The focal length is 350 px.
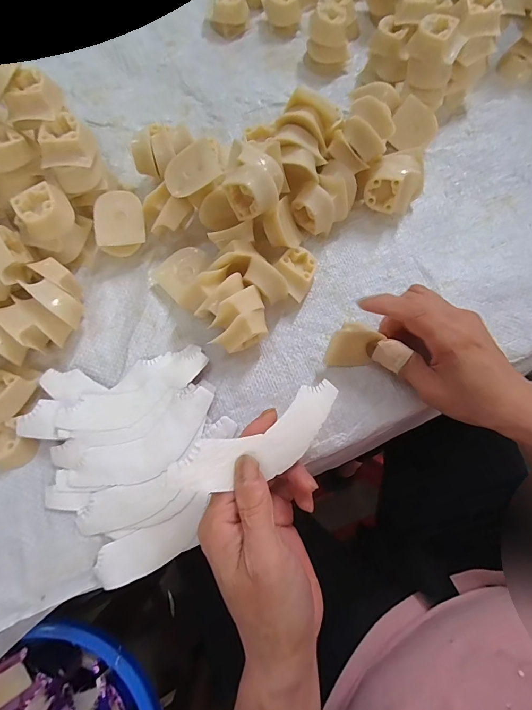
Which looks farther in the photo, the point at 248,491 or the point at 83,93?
the point at 83,93

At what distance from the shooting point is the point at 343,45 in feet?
1.174

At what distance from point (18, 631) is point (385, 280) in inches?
16.51

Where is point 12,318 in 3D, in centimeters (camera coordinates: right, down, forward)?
(-18.9, -2.7, 26.9)

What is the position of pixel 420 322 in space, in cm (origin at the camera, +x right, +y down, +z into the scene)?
(10.1, -2.1, 22.5)

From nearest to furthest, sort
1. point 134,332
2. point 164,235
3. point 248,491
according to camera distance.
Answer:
point 248,491 < point 134,332 < point 164,235

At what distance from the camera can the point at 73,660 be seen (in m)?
0.367

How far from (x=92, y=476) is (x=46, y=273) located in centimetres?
15.6

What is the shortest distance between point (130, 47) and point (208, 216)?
26.7 centimetres

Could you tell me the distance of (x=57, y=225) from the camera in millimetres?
277

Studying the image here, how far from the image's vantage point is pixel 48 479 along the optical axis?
0.269 meters

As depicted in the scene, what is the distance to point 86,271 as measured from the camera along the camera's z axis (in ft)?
1.056

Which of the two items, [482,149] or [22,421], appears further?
[482,149]

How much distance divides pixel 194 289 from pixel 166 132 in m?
0.148

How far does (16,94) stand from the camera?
26.3cm

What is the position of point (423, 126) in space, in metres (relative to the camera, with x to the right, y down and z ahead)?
(0.151, -0.217, 0.326)

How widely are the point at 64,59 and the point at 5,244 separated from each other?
28.2 centimetres

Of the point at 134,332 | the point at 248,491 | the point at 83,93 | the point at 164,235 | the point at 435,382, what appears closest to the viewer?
the point at 248,491

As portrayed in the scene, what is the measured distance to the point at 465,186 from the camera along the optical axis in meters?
0.336

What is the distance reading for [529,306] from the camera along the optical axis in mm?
301

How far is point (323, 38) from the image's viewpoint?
0.354 meters

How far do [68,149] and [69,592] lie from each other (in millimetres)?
325

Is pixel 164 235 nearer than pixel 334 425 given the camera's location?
No
